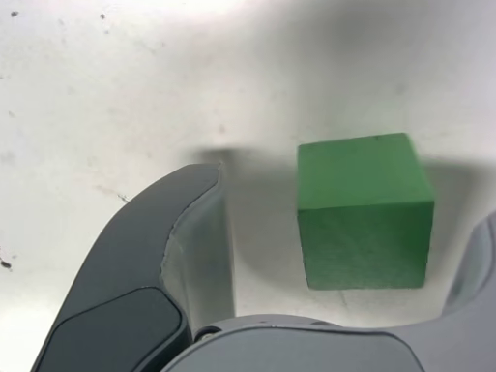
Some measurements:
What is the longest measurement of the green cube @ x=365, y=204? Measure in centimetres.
5.5 centimeters.

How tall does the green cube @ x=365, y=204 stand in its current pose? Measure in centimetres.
4.0 centimeters.

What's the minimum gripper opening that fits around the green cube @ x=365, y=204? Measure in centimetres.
3.9 centimeters.

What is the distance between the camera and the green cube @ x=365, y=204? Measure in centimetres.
11.3 centimeters.

